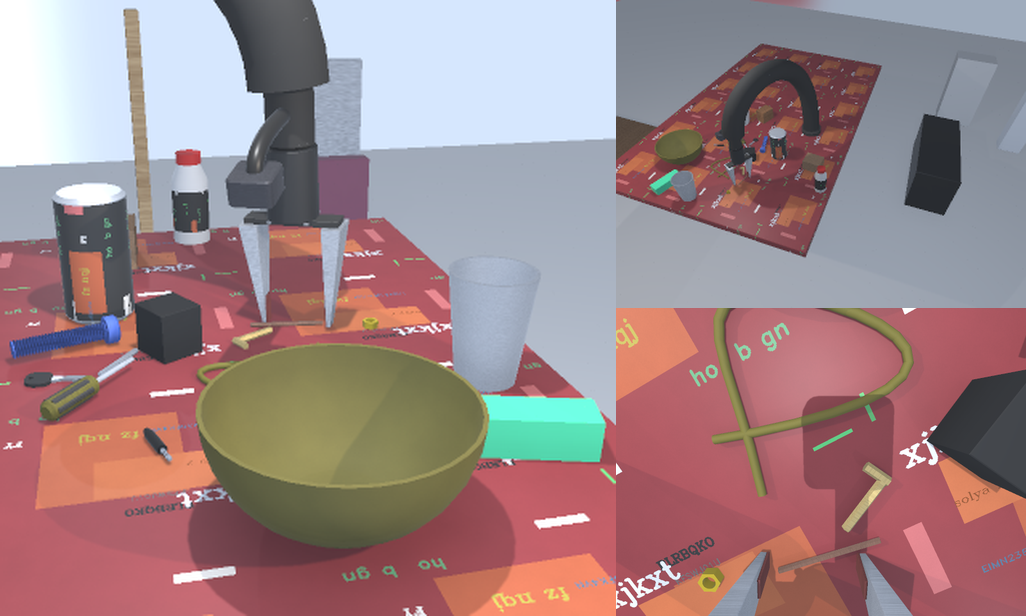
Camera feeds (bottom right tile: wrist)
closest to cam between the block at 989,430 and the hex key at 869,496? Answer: The block
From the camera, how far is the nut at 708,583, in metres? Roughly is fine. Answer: Roughly 0.17 m
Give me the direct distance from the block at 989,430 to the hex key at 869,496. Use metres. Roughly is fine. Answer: Roughly 0.07 m
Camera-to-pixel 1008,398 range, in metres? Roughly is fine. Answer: Roughly 0.10 m
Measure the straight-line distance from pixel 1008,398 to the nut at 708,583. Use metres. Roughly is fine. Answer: Roughly 0.19 m
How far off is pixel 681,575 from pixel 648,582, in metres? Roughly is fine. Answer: Roughly 0.02 m
